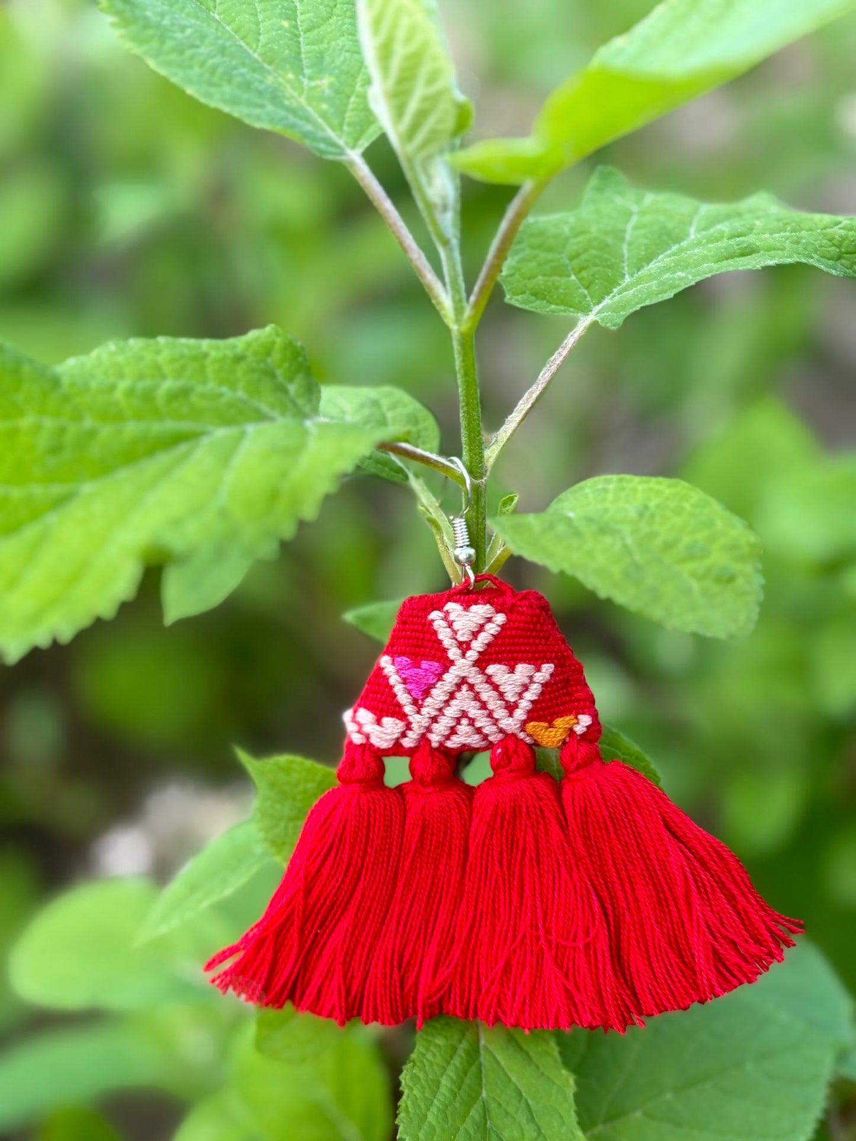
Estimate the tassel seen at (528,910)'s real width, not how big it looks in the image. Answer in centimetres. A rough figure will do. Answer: 2 cm.
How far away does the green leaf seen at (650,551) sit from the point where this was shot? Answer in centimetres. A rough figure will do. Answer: 20 cm.
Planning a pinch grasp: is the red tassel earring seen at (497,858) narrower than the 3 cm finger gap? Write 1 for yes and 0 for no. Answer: 0
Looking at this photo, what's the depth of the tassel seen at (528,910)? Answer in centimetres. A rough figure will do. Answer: 22 cm.
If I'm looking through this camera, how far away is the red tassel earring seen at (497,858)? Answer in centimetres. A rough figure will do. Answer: 22 cm.
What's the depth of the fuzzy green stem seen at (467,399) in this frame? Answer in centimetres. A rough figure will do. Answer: 22 cm.
